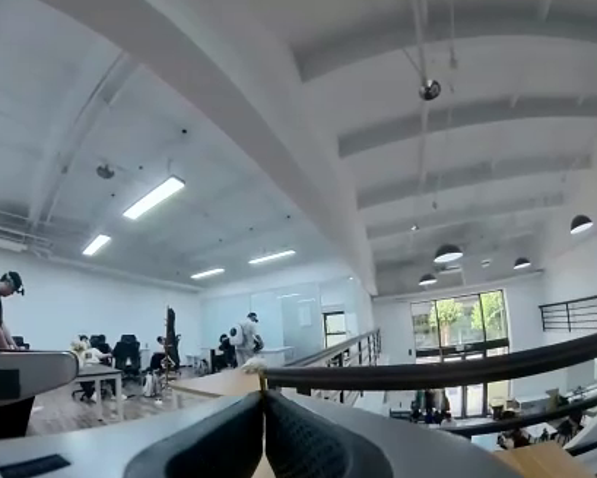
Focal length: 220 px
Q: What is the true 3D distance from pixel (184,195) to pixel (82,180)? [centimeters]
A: roughly 184.0 centimeters
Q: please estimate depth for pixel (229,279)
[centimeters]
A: roughly 623.5 centimeters
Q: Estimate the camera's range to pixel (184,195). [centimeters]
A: roughly 385.2 centimeters
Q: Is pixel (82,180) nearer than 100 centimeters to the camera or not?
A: no
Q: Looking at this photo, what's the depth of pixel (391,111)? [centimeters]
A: roughly 282.7 centimeters
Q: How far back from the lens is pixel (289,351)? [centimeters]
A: roughly 493.0 centimeters
